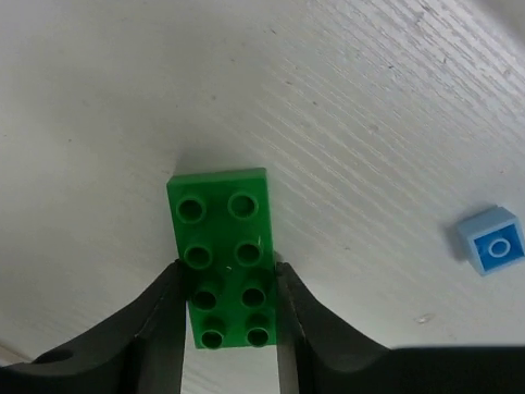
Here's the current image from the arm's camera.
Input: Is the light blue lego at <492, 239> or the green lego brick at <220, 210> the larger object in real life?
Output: The green lego brick
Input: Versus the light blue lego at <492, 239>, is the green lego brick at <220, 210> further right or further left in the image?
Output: Left
